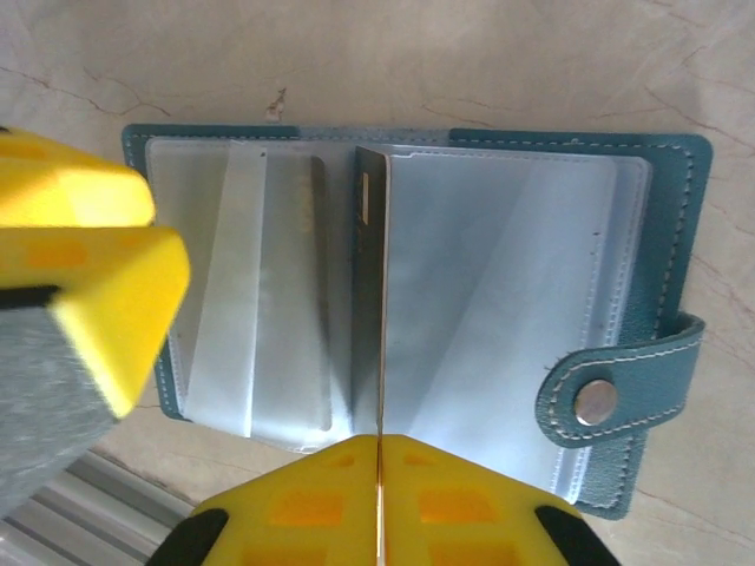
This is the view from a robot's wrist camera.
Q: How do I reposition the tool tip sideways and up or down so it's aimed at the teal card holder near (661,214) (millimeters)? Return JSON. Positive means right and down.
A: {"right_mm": 67, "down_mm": -39}
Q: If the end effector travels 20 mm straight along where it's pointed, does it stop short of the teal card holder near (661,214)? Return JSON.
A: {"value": true}
